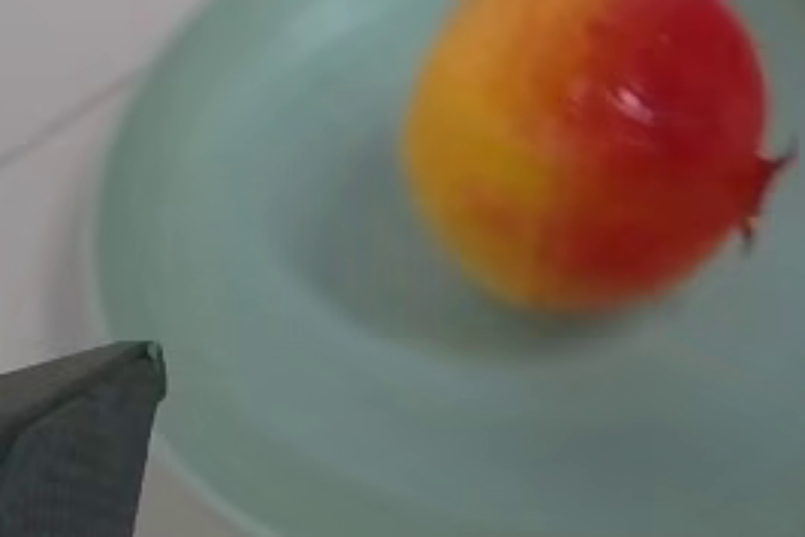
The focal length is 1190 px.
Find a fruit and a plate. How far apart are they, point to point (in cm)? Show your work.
Fruit: pixel (583, 122), depth ≈ 20.9 cm
Plate: pixel (405, 505), depth ≈ 22.3 cm
Offset across the image ≈ 7.7 cm
Depth offset = 22.3 - 20.9 = 1.4 cm
Straight-line distance = √(offset across the image² + depth offset²) = √(7.7² + 1.4²) = 7.8 cm
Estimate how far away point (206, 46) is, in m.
0.28
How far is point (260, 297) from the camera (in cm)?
25.2
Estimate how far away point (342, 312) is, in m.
0.25
